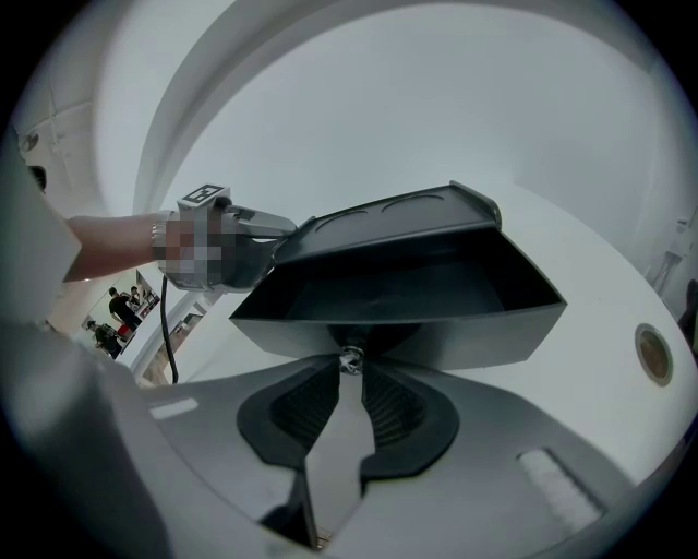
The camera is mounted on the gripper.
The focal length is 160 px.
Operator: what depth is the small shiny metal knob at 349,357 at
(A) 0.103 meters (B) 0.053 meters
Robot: A
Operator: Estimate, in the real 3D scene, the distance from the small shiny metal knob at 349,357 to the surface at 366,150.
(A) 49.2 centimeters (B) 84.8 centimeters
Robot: A
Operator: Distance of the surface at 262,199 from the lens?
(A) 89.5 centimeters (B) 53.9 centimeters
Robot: B
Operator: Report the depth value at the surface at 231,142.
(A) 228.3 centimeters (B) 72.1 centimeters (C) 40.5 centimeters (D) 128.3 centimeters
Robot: C
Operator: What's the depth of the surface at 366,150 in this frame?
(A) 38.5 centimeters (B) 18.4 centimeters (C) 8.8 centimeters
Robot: A
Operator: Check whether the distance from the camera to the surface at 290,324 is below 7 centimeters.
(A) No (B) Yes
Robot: A
